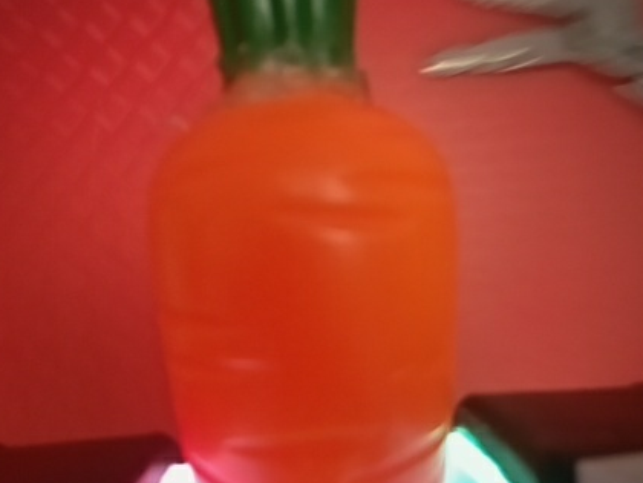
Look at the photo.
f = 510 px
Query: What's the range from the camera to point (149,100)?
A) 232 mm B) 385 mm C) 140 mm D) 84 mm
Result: C)
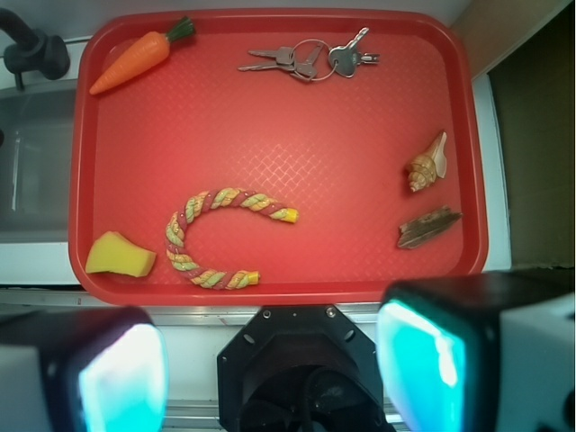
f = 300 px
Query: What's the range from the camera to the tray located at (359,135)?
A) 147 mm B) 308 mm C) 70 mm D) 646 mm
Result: B)
